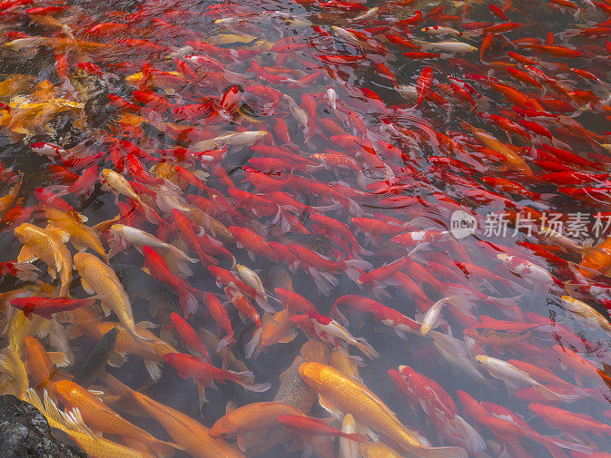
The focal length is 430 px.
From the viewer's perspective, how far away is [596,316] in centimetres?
267

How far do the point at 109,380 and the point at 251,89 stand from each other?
287 cm

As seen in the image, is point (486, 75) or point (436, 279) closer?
point (436, 279)

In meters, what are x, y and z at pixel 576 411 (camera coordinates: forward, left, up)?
(2.33, -1.42, -0.96)

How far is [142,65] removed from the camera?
432cm

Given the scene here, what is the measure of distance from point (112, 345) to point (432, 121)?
3.26 meters

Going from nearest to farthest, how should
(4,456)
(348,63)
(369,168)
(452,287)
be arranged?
(4,456) → (452,287) → (369,168) → (348,63)

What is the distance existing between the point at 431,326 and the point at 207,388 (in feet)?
4.37

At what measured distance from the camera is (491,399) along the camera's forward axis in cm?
239

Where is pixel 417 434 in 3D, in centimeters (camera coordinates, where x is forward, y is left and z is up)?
(215, -55, -102)

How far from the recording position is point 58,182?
318cm

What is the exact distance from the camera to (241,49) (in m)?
4.62

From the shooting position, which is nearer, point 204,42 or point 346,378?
point 346,378

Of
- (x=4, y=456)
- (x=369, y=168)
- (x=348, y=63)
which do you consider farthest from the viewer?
(x=348, y=63)

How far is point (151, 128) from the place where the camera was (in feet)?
12.0

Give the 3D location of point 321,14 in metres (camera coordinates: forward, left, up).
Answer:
(5.30, -0.20, 2.68)

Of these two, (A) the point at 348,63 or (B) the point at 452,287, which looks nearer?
(B) the point at 452,287

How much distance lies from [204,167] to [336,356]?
1800 mm

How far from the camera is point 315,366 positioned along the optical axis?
231 cm

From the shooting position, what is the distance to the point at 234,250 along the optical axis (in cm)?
287

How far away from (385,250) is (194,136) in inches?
73.2

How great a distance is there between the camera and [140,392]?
2205 millimetres

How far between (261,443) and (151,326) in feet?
2.92
